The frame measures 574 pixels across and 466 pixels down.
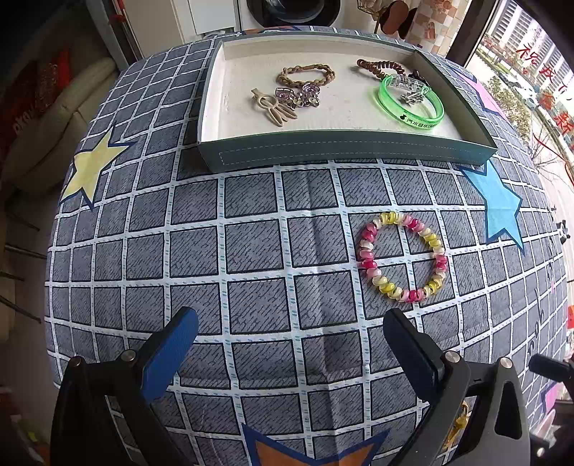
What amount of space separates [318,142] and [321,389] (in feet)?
0.53

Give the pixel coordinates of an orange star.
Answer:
(270, 453)

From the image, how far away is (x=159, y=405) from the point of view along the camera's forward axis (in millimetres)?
109

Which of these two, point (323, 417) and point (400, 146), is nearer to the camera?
point (323, 417)

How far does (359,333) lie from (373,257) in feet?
0.17

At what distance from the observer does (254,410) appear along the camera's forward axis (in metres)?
0.11

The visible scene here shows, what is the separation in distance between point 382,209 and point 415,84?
0.575 feet

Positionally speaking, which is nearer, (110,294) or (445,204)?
(110,294)

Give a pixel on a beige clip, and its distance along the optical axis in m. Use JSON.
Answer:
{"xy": [274, 107], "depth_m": 0.171}

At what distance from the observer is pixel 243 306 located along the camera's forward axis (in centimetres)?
13.2

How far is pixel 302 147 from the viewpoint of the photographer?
0.14 metres

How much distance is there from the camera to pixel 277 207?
0.15 metres

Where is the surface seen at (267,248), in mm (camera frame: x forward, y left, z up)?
(143, 14, -2)

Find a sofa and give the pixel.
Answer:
(53, 125)

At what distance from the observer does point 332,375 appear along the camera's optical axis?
0.12m

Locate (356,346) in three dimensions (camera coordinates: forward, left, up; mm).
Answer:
(124, -42, -64)

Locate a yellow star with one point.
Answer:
(91, 168)

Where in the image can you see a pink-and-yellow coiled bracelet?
(403, 257)

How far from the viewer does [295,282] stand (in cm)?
13.7

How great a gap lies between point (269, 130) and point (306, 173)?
5.3 cm

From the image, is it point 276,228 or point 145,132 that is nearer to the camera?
point 276,228

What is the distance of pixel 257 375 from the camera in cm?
12.0

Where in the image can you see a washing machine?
(294, 13)
